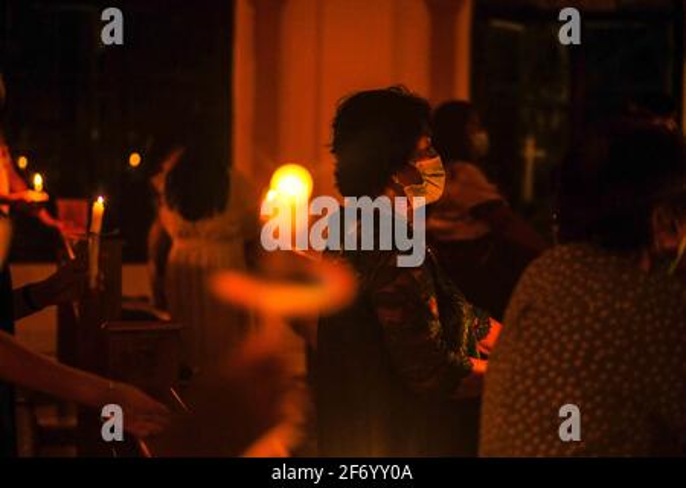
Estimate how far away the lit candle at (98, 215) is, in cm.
319.5
